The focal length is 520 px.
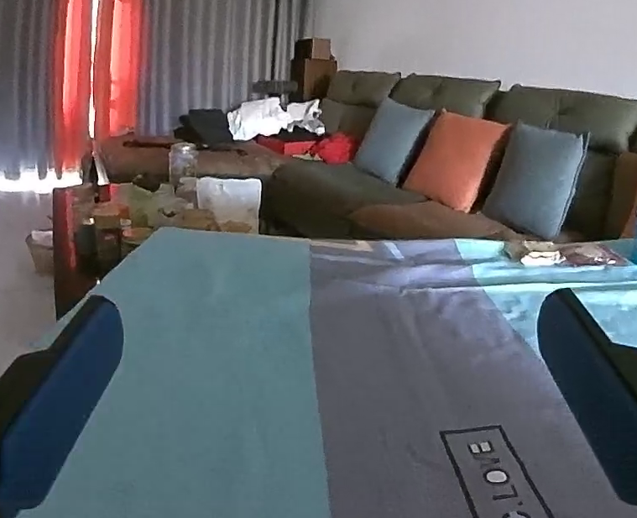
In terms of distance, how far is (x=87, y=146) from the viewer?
347.5 cm

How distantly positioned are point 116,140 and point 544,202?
2496mm

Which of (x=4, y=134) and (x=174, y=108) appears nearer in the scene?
(x=4, y=134)

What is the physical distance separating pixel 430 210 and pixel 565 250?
1422 millimetres

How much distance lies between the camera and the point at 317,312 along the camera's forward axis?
0.46 meters

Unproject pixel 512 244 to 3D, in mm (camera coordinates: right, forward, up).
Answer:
(250, 636, 12)

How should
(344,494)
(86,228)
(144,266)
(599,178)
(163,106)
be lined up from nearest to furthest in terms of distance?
(344,494), (144,266), (86,228), (599,178), (163,106)

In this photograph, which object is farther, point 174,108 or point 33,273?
point 174,108

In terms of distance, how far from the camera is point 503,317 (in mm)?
456

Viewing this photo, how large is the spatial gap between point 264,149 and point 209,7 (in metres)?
1.51

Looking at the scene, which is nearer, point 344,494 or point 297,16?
point 344,494

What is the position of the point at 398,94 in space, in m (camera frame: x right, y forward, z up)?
(0.449, 2.747, 0.913)

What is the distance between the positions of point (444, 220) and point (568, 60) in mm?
1022

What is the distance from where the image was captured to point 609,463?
76 mm

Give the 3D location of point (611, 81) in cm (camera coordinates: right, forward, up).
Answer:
(127.7, 186.4, 71.3)

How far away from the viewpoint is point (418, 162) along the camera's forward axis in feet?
7.74

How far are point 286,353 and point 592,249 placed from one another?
459mm

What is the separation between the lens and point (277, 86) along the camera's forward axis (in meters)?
3.81

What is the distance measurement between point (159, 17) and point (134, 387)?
12.411 ft

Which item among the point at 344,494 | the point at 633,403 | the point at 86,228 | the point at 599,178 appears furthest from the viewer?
the point at 599,178

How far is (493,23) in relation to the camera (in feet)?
7.86

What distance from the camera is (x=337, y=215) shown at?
2.19m

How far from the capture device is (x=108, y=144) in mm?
2823
